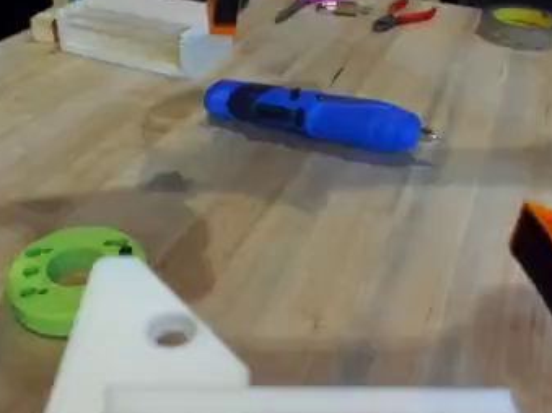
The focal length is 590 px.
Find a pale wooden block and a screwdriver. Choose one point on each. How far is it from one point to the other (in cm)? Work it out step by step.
Pale wooden block: at (127, 26), depth ≈ 69.6 cm
Screwdriver: at (359, 122), depth ≈ 52.5 cm
Offset in the image plane ≈ 27.1 cm
Depth offset = 69.6 - 52.5 = 17.1 cm
Straight-line distance = sqrt(offset in the image plane^2 + depth offset^2) = sqrt(27.1^2 + 17.1^2) = 32.0 cm
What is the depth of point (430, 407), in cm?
11.9
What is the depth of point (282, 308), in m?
0.39
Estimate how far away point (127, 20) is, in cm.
70.0
